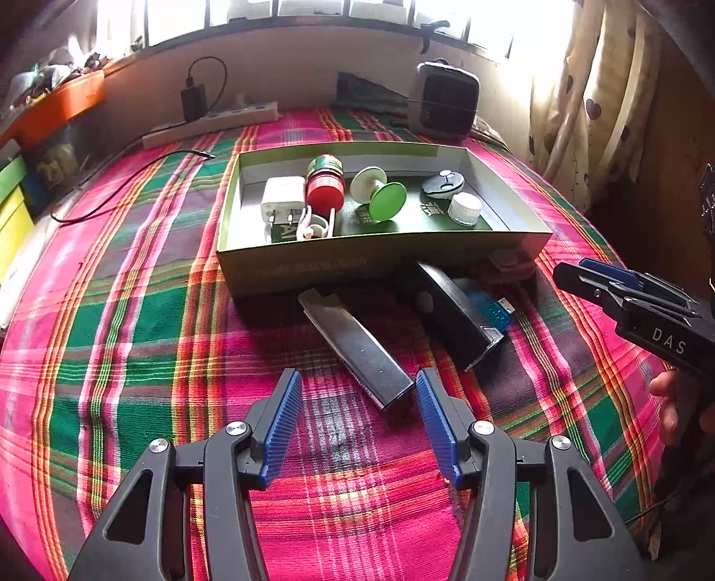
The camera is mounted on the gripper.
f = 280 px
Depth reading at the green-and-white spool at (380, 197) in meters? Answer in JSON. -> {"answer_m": 0.188}
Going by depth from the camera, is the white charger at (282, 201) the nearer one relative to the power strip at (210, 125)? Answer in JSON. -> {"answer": true}
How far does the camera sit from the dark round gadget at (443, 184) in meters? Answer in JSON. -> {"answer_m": 0.227}
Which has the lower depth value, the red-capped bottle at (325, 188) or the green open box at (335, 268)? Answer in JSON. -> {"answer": "green open box"}
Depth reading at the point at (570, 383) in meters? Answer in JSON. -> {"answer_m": 0.136}
